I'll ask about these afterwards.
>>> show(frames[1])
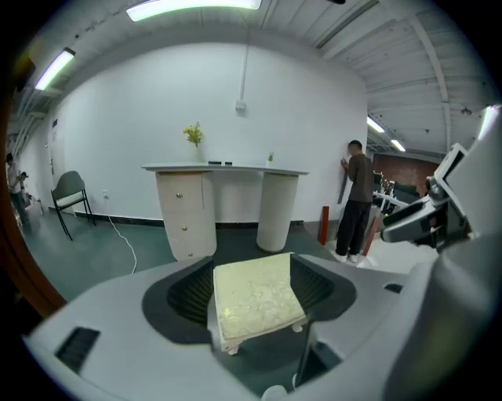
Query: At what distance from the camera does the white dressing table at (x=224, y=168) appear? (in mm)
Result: Depth: 688 millimeters.
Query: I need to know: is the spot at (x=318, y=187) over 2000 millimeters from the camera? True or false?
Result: False.
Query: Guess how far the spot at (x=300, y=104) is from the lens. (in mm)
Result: 1060 millimeters.
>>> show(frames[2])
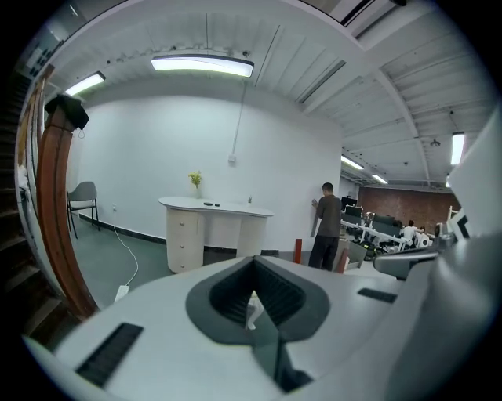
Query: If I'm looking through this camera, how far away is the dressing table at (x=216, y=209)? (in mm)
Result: Somewhere near 1101 millimeters.
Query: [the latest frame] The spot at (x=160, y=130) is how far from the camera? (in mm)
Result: Depth: 1322 millimeters.
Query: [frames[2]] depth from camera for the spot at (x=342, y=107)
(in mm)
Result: Estimated at 1398 millimeters.
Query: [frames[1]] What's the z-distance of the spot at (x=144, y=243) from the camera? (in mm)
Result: Estimated at 1008 millimeters.
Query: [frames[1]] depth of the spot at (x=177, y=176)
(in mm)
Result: 611 millimeters from the camera.
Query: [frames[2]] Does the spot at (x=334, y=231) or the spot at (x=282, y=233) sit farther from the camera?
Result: The spot at (x=282, y=233).
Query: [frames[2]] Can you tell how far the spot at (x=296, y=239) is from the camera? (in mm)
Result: It's about 1900 millimeters away.
